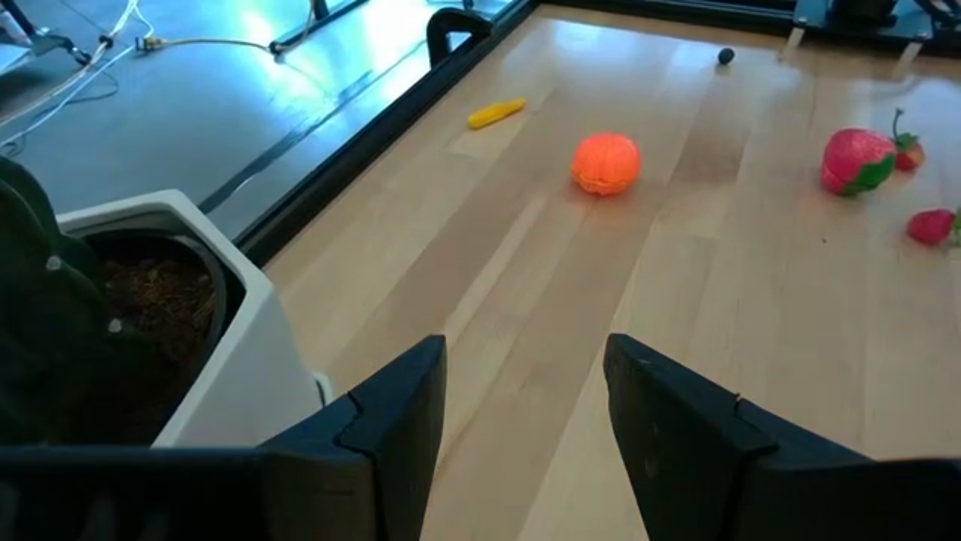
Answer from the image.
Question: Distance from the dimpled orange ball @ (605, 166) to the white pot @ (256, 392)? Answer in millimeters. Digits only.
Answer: 294

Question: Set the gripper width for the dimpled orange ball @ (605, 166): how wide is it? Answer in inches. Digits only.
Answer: 2.0

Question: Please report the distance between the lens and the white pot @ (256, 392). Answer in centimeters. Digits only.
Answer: 15.4

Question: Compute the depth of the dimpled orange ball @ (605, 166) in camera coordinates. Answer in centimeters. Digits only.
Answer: 36.6

